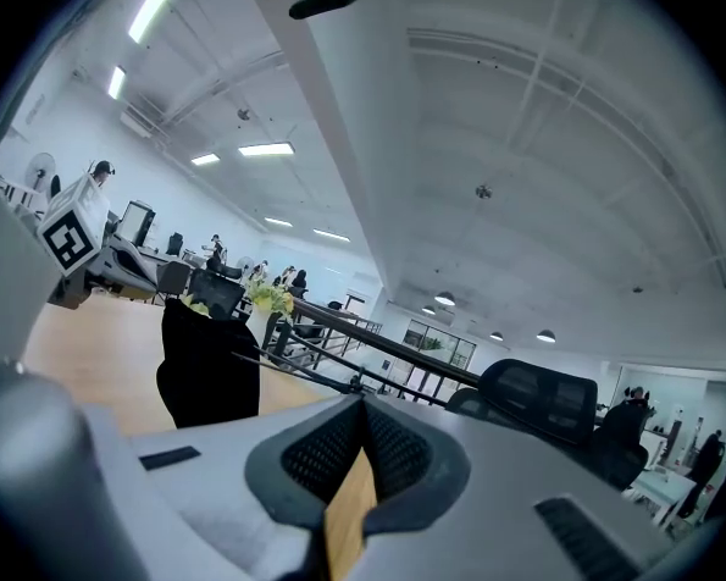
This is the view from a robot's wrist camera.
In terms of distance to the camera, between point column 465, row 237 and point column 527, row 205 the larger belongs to point column 465, row 237.
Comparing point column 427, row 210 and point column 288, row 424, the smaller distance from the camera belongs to point column 288, row 424.
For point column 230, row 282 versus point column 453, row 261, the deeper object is point column 453, row 261.
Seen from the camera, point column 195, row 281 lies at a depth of 1.30 meters.
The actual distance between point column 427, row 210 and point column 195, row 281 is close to 3.51 meters.
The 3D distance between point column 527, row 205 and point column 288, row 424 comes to 3.39 meters.
